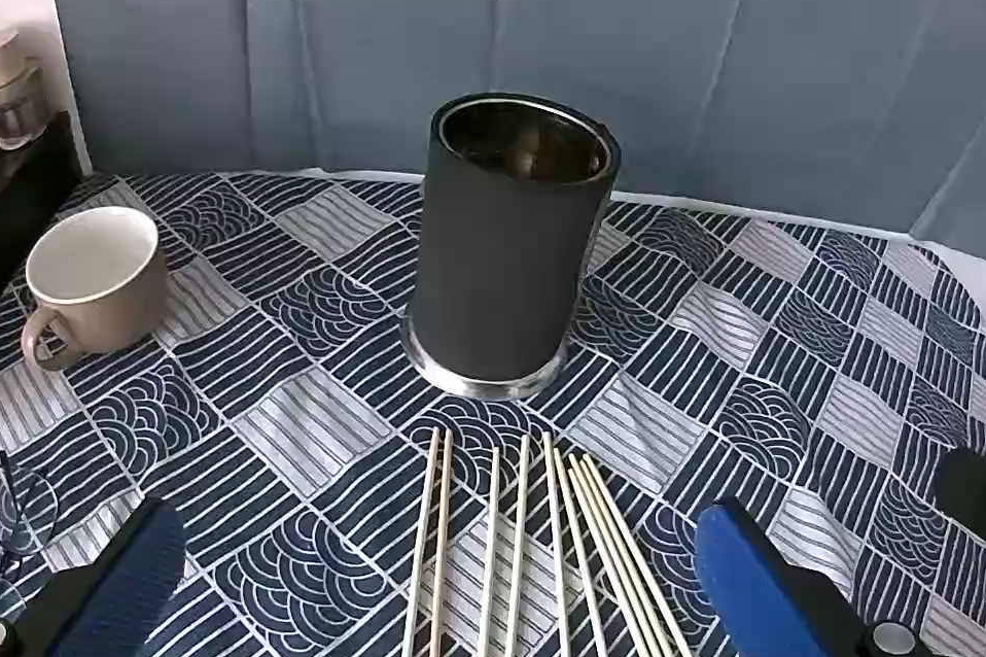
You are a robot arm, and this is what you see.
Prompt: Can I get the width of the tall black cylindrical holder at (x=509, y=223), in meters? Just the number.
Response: 0.097

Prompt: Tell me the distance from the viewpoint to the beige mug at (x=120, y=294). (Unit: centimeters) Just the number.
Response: 36.8

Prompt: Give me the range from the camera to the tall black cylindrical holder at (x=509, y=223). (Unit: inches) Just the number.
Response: 12.9

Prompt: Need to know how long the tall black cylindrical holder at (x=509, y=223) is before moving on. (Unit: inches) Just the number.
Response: 7.8

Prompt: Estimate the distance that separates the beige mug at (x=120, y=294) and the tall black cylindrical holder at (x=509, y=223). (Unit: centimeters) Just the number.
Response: 24.5

